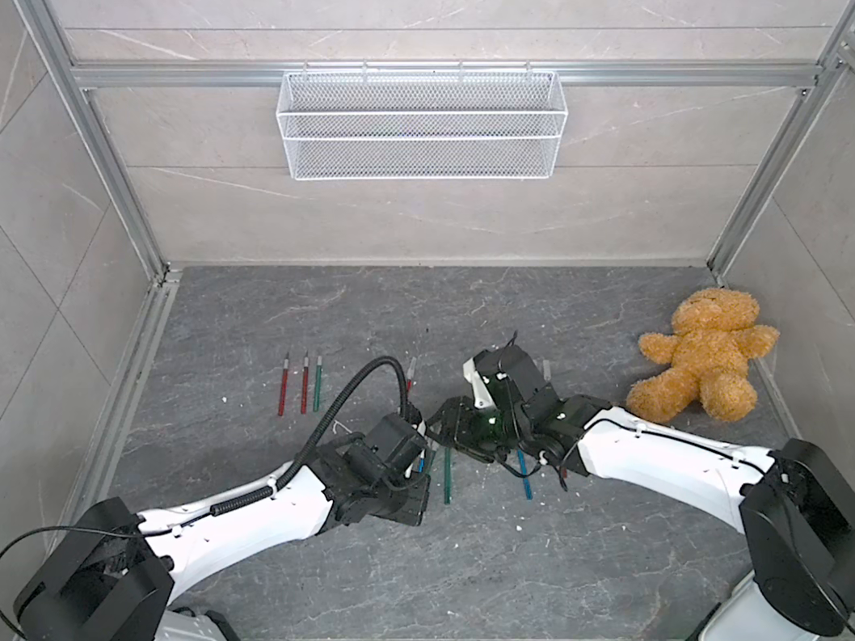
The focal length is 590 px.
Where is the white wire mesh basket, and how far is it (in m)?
(330, 134), 0.896 m
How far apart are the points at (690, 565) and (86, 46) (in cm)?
120.2
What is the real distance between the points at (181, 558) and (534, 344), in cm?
78.6
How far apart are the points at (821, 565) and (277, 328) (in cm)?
90.2
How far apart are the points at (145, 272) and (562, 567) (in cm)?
98.5
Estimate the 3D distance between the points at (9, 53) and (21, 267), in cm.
30.2
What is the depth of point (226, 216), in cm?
116.3
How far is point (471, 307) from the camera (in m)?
1.167
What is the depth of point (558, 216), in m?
1.181
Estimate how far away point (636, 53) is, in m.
0.933
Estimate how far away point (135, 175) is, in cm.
110.7
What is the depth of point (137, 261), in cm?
121.8
